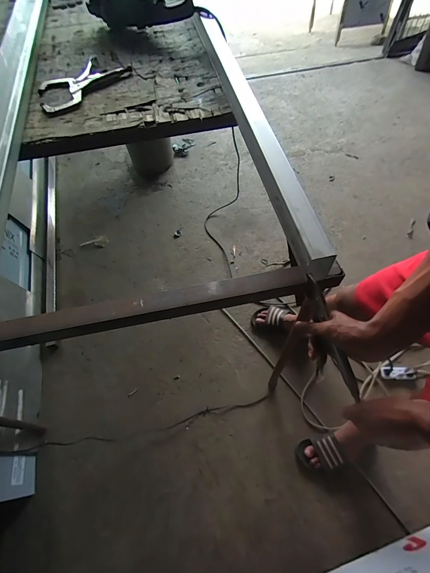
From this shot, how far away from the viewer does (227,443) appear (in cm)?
109.3

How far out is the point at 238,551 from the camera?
3.008ft

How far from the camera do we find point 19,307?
1.26m

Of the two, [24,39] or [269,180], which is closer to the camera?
[269,180]

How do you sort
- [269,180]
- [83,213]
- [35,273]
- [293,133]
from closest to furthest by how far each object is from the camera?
1. [269,180]
2. [35,273]
3. [83,213]
4. [293,133]

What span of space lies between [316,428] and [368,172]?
1.52m

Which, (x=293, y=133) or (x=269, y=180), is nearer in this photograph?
(x=269, y=180)

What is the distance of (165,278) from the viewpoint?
144.1 centimetres

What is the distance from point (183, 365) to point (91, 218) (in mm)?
997

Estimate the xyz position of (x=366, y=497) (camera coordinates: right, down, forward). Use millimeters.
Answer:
(507, 707, 981)

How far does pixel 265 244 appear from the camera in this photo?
1540 mm

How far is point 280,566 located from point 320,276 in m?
0.95

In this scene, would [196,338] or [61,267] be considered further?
[61,267]

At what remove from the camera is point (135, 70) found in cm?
87.2

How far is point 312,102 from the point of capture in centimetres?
211.7

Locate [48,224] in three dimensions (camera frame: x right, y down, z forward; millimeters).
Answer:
(-917, -342, 1615)

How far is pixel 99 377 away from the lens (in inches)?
47.77

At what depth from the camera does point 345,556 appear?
872 millimetres

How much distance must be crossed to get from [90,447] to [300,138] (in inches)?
81.32

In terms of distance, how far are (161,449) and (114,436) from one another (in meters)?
0.18

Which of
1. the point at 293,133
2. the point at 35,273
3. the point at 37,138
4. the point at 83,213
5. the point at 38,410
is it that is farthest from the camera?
the point at 293,133

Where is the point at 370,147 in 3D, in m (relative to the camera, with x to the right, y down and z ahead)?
(1.010, -0.903, 1.899)

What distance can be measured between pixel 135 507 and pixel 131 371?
0.46 metres
